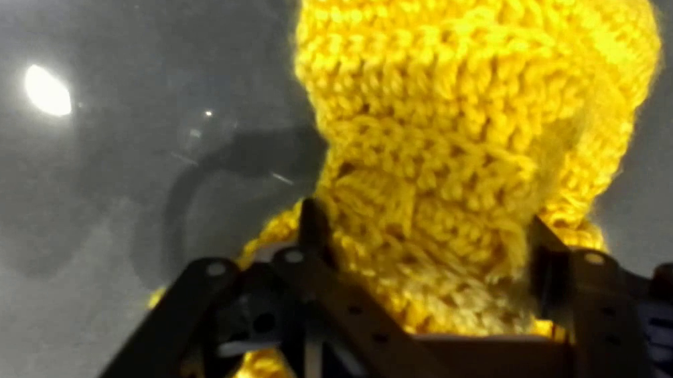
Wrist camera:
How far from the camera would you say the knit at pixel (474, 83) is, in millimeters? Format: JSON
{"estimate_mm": 124}

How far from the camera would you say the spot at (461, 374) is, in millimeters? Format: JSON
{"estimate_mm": 76}

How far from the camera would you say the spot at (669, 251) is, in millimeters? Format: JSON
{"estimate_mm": 220}

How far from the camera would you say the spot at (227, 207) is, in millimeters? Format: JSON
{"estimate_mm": 168}

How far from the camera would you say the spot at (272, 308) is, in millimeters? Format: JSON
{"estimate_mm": 117}

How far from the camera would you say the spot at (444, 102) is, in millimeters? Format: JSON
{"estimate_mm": 128}

